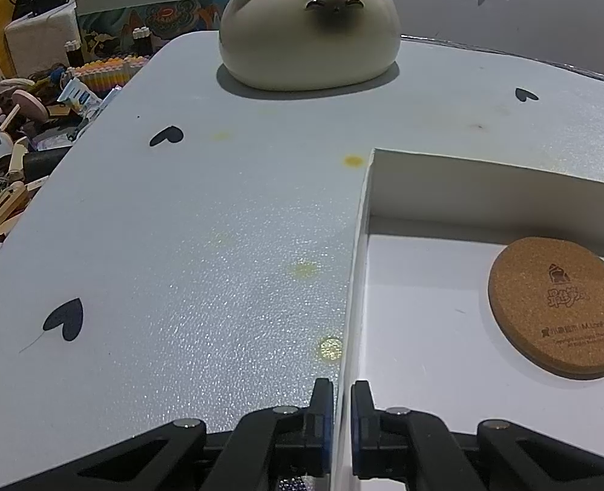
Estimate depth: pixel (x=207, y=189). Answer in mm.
Around 310 mm.
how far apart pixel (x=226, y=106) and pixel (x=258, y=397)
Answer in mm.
Around 274 mm.
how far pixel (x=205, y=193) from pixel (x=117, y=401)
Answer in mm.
Around 156 mm.
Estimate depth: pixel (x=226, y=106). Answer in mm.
Around 390 mm.
